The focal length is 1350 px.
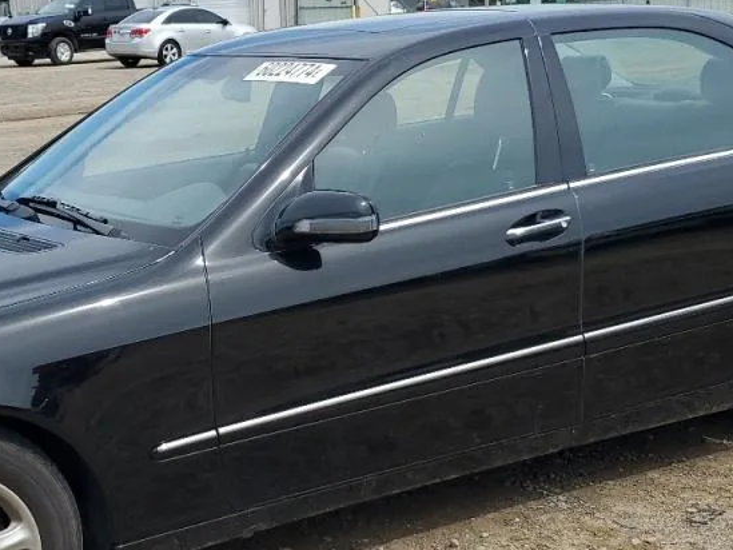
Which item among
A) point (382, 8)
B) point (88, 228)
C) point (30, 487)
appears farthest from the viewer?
point (382, 8)

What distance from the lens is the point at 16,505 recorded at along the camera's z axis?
3.26m

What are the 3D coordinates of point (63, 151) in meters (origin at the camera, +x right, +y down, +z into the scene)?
(-1.05, -0.43, 4.61)

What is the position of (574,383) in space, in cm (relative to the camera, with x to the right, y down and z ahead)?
(64, 33, 419)

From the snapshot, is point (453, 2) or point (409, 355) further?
point (453, 2)

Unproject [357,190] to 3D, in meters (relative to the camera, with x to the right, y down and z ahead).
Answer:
(-0.03, -0.24, 3.89)

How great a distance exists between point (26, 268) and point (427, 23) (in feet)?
5.41

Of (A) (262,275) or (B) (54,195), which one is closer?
(A) (262,275)

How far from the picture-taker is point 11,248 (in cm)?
376

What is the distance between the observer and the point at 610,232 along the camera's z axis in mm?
4209

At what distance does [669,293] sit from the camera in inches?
171

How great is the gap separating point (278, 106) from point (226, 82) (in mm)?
459

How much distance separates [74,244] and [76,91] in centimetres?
2067

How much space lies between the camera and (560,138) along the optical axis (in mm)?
4264

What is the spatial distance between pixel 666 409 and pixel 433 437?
3.12ft

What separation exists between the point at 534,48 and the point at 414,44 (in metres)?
0.42

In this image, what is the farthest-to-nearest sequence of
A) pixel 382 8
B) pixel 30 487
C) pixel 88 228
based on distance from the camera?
1. pixel 382 8
2. pixel 88 228
3. pixel 30 487

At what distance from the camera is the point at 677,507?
4.39 metres

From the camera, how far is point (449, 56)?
13.9ft

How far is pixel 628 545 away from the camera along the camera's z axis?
4126 millimetres

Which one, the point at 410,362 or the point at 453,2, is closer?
the point at 410,362

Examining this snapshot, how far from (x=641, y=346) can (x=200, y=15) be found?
2762 centimetres

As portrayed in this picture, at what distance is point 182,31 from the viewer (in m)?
29.7
